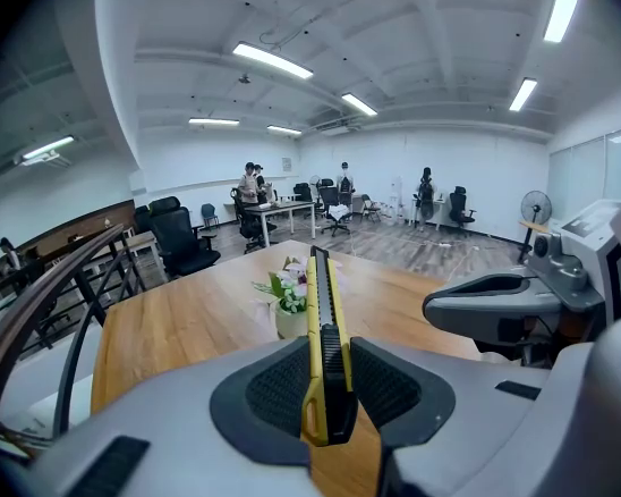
utility knife position in the image - (323, 311)
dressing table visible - 0.
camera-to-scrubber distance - Not visible.
